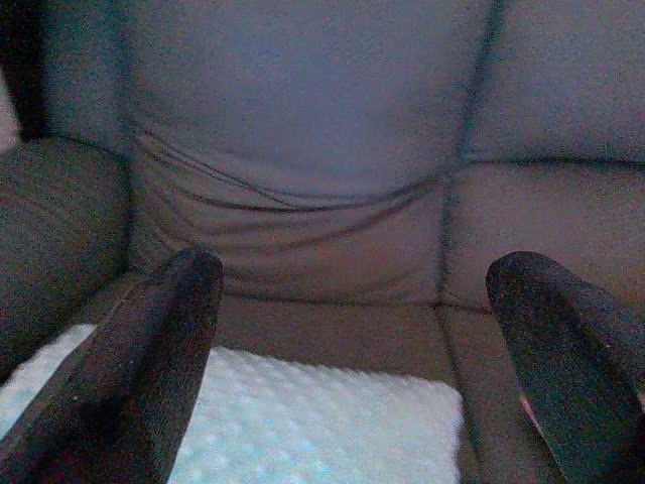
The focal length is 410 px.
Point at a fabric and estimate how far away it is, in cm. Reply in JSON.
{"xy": [296, 125], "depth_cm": 54.1}
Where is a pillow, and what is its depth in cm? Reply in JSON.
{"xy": [274, 420], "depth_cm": 32.9}
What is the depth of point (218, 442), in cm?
30.9
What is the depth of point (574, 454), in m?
0.071
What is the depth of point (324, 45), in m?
0.503
